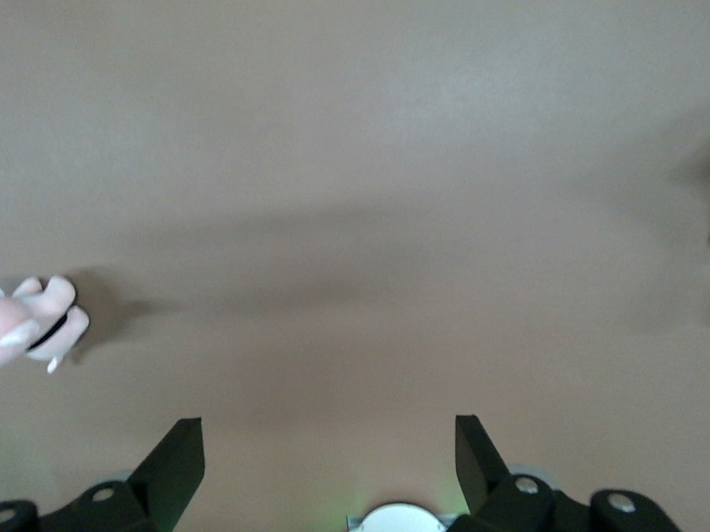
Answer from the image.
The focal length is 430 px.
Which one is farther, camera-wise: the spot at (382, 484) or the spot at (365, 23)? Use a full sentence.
Between the spot at (382, 484) and the spot at (365, 23), the more distant from the lens is the spot at (382, 484).

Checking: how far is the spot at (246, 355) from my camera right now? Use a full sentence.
The camera is separated from the spot at (246, 355) by 65.8 centimeters.

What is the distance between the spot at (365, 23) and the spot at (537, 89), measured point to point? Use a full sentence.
The vector from the spot at (365, 23) to the spot at (537, 89) has a length of 22.5 centimeters.

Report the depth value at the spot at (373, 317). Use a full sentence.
In this image, the depth of the spot at (373, 317) is roughly 62.2 centimeters.

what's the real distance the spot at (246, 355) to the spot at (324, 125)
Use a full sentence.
As the crow flies, the spot at (246, 355) to the spot at (324, 125) is 35.8 centimeters.

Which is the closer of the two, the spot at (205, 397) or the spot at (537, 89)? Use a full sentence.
In the depth comparison of the spot at (205, 397) and the spot at (537, 89), the closer one is the spot at (537, 89).

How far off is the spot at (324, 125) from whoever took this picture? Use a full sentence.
From the lens, the spot at (324, 125) is about 55.6 centimeters away.

